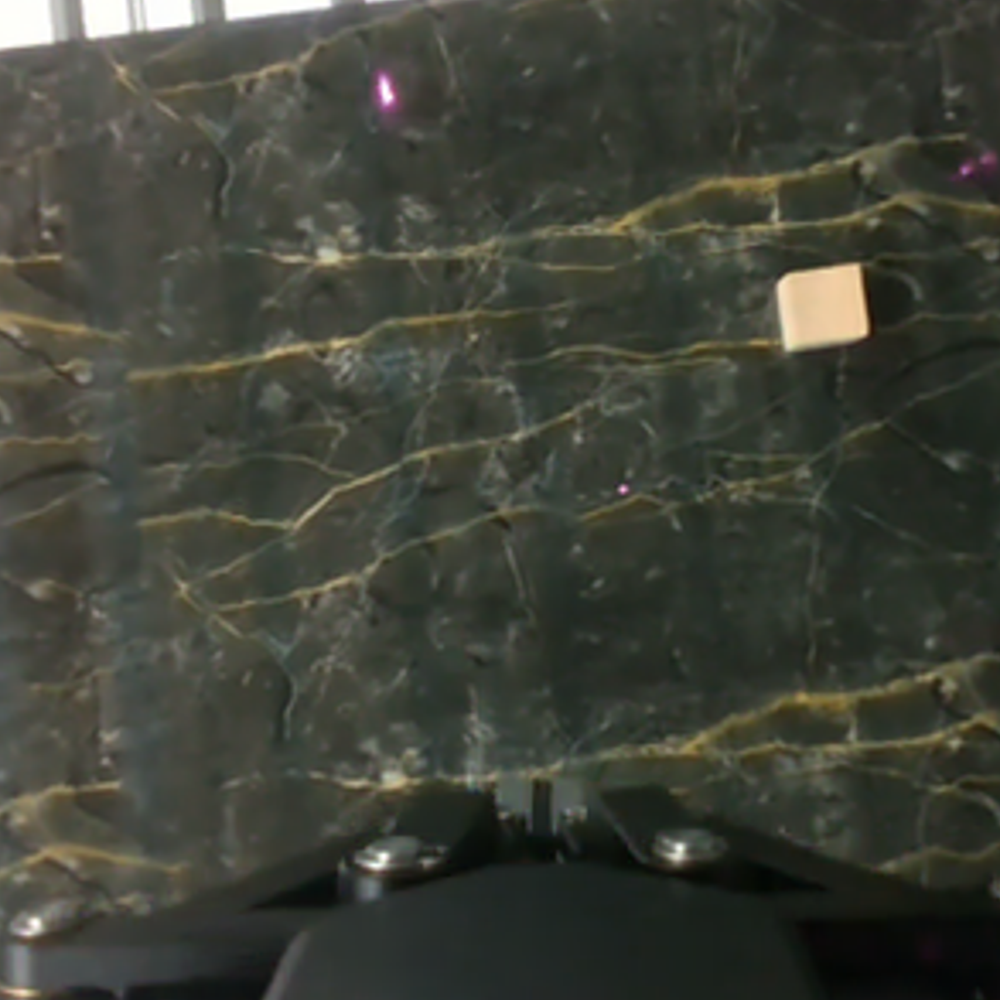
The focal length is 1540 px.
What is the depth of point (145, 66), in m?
0.437
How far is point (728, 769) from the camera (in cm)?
42.2
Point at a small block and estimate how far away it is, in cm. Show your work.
Position in the image: (820, 295)
Edge pixels: (778, 314), (866, 301)
Size in pixels = √((866 - 778)² + (314 - 301)²) = 89 px
True size ≈ 2.4 cm
Depth = focal length × true size / size in pixels = 1540 × 2.4 / 89 = 41.5 cm
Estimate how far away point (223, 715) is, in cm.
42.2
